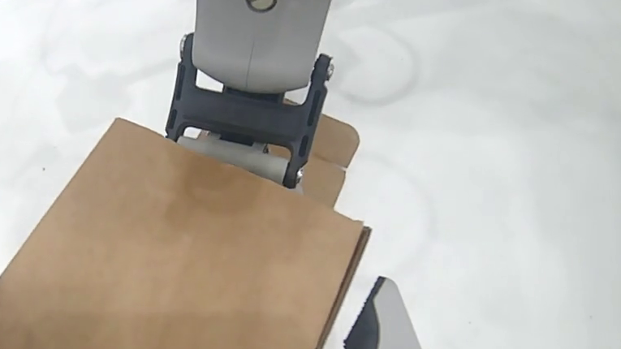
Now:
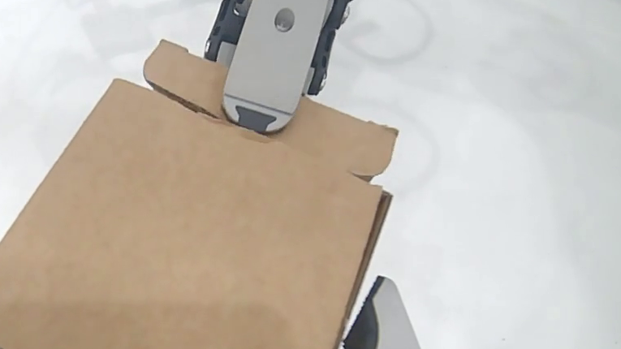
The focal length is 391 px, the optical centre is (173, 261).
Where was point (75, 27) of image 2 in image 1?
[45, 55]
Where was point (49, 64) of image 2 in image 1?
[22, 93]
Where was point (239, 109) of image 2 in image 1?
moved
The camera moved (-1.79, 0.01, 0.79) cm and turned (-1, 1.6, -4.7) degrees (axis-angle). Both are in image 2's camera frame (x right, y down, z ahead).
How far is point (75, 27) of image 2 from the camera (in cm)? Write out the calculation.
In image 1: (45, 55)
Lens distortion: small
With the camera's turn undone = (45, 55) rotated by (1, -1.6, 4.7) degrees = (49, 34)
Shift in x = 49 - 75 = -26 px
Pixels from centre = 49 - 173 = -124 px
Depth = (focal length * move right - pixels from centre * move ahead) / shift = (391 * (-1.79) - (-124) * 0.79) / (-26) = (-699.89 - (-97.96)) / (-26) = -601.93 / (-26) = 23.2 cm
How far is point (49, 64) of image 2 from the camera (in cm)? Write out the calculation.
In image 1: (22, 93)
Lens distortion: small
With the camera's turn undone = (22, 93) rotated by (1, -1.6, 4.7) degrees = (23, 70)
Shift in x = 23 - 49 = -26 px
Pixels from centre = 23 - 173 = -150 px
Depth = (focal length * move right - pixels from centre * move ahead) / shift = (391 * (-1.79) - (-150) * 0.79) / (-26) = (-699.89 - (-118.5)) / (-26) = -581.39 / (-26) = 22.4 cm
